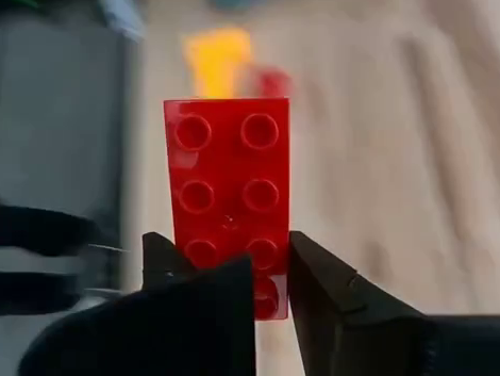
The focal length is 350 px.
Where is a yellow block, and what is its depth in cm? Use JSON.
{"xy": [220, 47], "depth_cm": 40.2}
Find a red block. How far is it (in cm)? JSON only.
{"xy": [227, 133], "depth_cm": 9.3}
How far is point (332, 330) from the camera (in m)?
0.06
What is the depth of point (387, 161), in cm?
33.1
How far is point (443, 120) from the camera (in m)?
0.33
